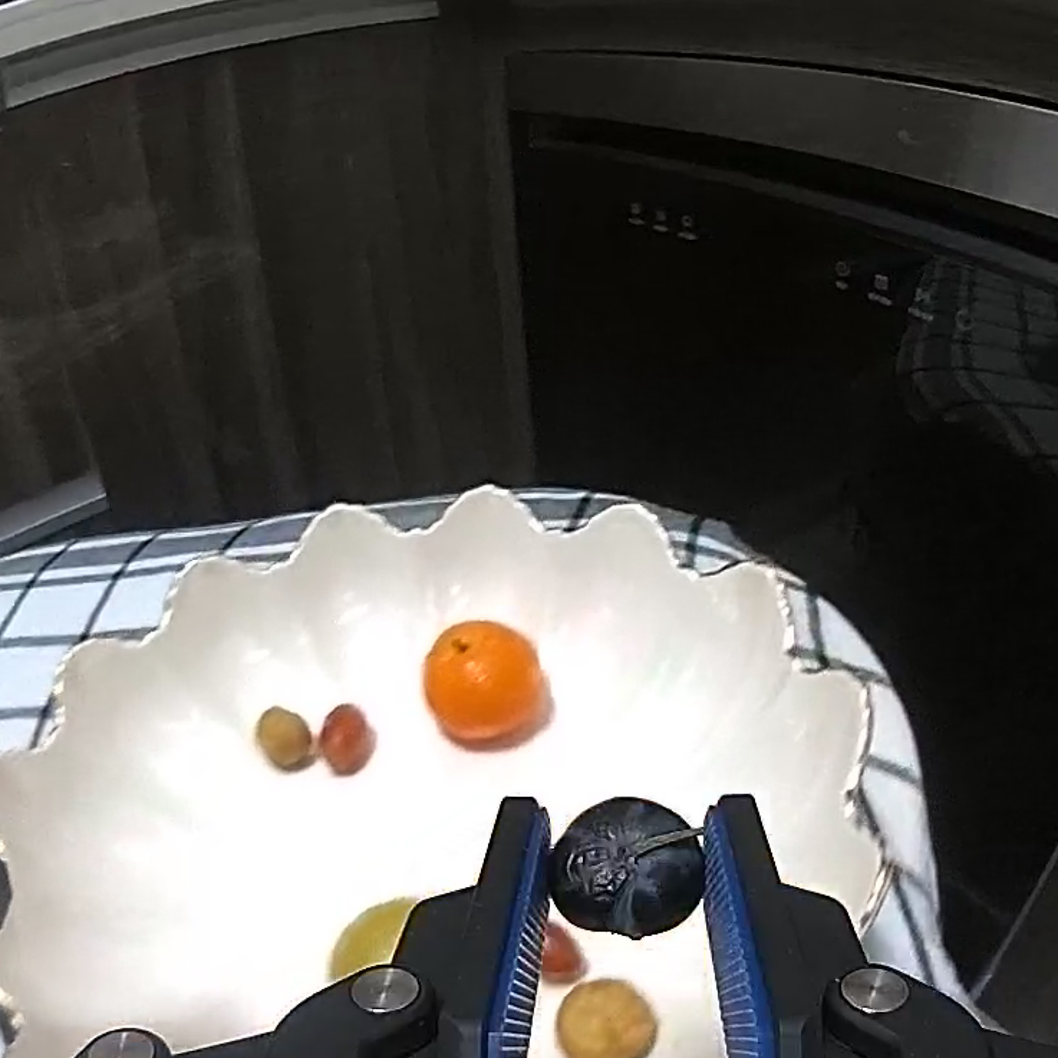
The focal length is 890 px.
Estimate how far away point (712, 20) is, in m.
0.450
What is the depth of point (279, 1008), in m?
0.237
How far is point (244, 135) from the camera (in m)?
0.578
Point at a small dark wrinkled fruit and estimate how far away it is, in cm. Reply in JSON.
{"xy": [615, 887], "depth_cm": 11.6}
